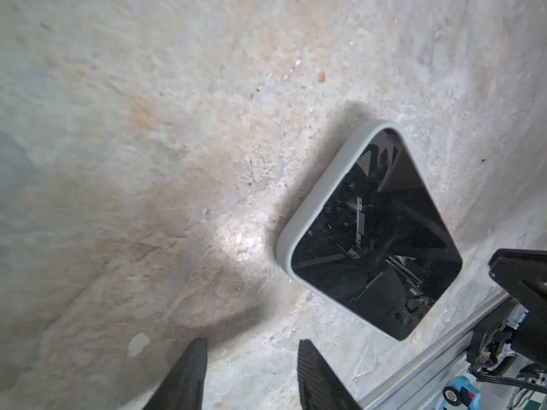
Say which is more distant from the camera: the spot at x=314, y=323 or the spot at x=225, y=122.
spot at x=314, y=323

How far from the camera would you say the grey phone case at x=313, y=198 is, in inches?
3.9

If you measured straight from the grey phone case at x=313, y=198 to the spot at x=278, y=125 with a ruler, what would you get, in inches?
1.3

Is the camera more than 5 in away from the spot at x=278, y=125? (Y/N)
N

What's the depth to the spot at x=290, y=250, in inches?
3.7

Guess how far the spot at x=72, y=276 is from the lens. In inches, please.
2.4

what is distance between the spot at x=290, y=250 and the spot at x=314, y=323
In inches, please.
2.3

